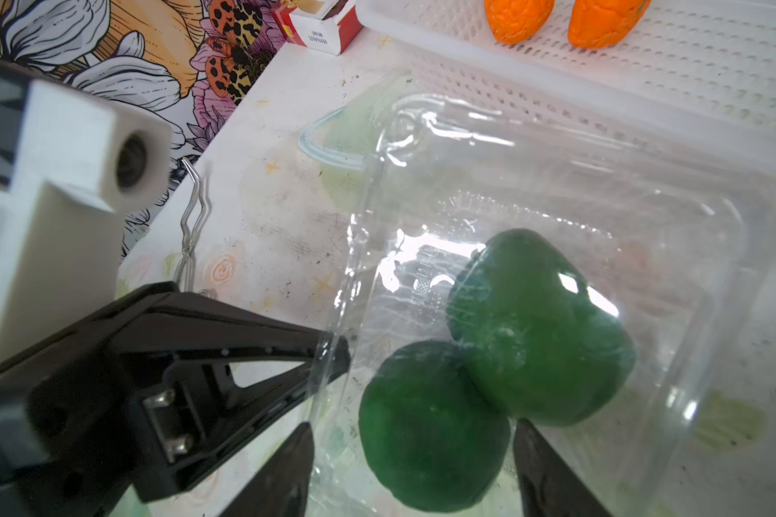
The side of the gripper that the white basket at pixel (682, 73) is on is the right.
